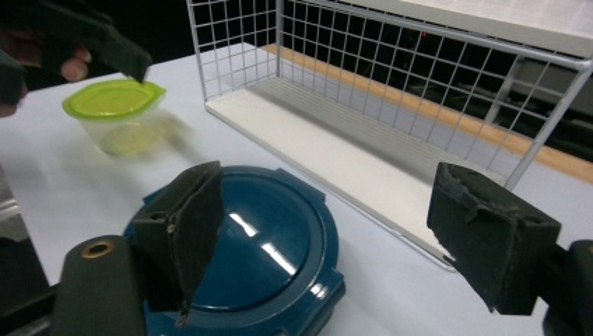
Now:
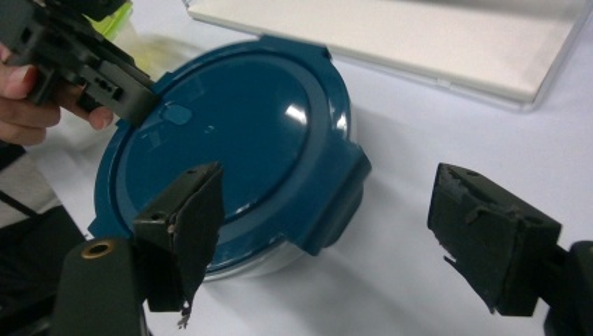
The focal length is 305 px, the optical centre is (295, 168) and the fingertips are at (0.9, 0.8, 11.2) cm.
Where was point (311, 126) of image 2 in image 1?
[306, 253]
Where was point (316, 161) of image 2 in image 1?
[309, 285]
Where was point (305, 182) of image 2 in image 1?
[298, 300]
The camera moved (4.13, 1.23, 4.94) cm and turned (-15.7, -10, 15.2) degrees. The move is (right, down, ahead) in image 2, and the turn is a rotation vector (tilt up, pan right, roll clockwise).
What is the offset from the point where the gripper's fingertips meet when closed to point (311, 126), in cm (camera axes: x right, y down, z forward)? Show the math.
Match in image 1: (306, 253)
Lens distortion: small
Without the rotation = (306, 253) rotated by (15.7, 10, -15.2) degrees = (369, 156)
Disparity in x = 369 - 311 = 58 px
Pixels from centre = 369 - 295 = 74 px
Depth = (focal length * move right - pixels from centre * move ahead) / disparity = (305 * 4.13 - 74 * 4.94) / 58 = (1259.65 - 365.56) / 58 = 894.09 / 58 = 15.4 cm
Right of the camera = (x - centre x) * depth / focal length = (311 - 295) * 15.4 / 305 = 0.8 cm
Down from the camera = (y - centre y) * depth / focal length = (126 - 168) * 15.4 / 305 = -2.1 cm
From the fingertips = (right, down, depth) - fingertips = (0.8, -2.1, 15.4) - (0.9, 0.8, 11.2) = (-0.1, -2.9, 4.2) cm
Between the fingers? no
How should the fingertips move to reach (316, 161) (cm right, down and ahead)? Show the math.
Match in image 1: (309, 285)
Lens distortion: small
Without the rotation = (309, 285) rotated by (15.7, 10, -15.2) degrees = (379, 185)
Disparity in x = 379 - 316 = 63 px
Pixels from centre = 379 - 295 = 84 px
Depth = (focal length * move right - pixels from centre * move ahead) / disparity = (305 * 4.13 - 84 * 4.94) / 63 = (1259.65 - 414.96) / 63 = 844.69 / 63 = 13.4 cm
Right of the camera = (x - centre x) * depth / focal length = (316 - 295) * 13.4 / 305 = 0.9 cm
Down from the camera = (y - centre y) * depth / focal length = (161 - 168) * 13.4 / 305 = -0.3 cm
From the fingertips = (right, down, depth) - fingertips = (0.9, -0.3, 13.4) - (0.9, 0.8, 11.2) = (0.0, -1.1, 2.2) cm
Between the fingers? no
